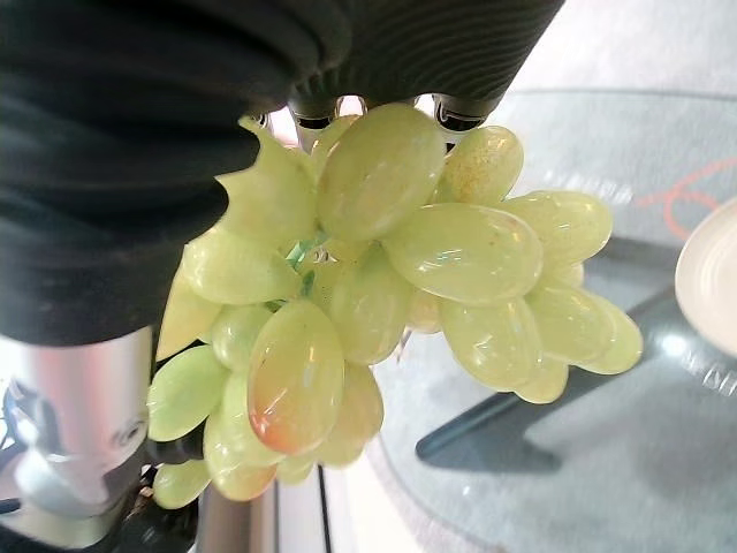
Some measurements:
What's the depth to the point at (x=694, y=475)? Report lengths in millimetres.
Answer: 375 millimetres
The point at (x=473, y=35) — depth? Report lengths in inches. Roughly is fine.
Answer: 3 inches
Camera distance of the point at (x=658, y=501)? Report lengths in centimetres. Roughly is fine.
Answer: 39 centimetres
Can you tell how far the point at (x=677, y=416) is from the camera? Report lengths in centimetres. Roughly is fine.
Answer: 40 centimetres
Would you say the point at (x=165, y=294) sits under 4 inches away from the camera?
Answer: yep
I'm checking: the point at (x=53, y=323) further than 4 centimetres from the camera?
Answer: yep
